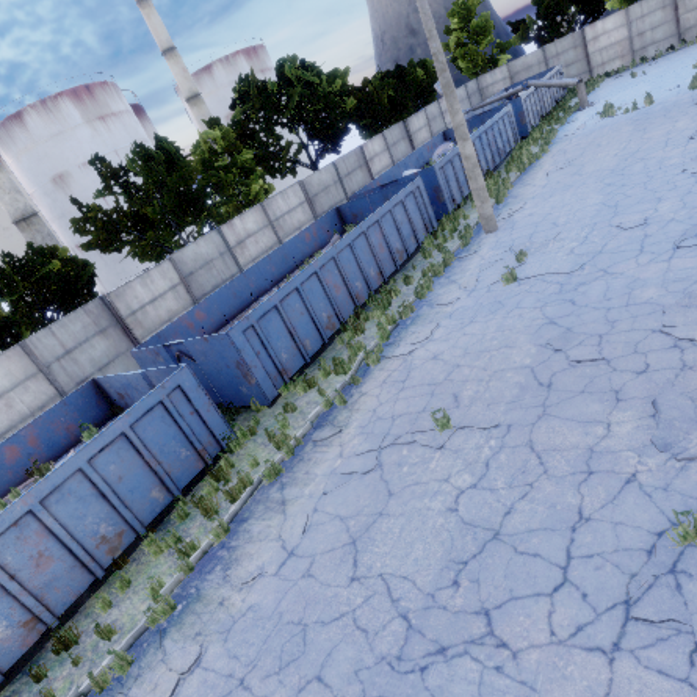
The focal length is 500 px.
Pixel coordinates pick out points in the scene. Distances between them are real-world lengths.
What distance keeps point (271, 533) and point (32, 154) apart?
52.4m

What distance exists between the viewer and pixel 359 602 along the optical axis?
20.8 ft

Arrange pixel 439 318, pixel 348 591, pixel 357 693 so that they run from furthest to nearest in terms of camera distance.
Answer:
pixel 439 318 > pixel 348 591 > pixel 357 693

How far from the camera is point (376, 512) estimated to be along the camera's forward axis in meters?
7.72

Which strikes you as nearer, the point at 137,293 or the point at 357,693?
the point at 357,693

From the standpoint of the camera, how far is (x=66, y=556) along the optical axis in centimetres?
868

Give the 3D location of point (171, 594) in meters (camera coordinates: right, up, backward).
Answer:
(-2.92, -4.10, -8.12)

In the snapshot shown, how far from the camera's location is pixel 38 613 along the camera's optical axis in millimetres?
8192

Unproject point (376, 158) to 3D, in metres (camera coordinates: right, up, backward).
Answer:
(1.74, 11.07, -30.58)

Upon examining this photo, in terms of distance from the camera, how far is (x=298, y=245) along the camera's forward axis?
67.1 feet

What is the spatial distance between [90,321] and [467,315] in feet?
39.1

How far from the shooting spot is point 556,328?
10.3 metres

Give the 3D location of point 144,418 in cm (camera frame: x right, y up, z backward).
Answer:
(-406, -145, -1011)

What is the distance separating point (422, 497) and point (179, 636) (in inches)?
164

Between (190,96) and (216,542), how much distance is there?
200 feet

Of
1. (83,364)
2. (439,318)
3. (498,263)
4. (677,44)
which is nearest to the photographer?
(439,318)

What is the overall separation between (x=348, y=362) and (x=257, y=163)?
22358 mm

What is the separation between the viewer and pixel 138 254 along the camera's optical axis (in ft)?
73.2

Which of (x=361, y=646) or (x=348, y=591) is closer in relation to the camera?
(x=361, y=646)

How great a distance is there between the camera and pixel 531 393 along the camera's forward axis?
8691 mm

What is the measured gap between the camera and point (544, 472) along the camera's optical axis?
6.96 meters

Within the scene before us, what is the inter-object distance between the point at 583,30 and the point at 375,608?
45213 millimetres

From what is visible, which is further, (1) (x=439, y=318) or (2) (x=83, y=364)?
(2) (x=83, y=364)
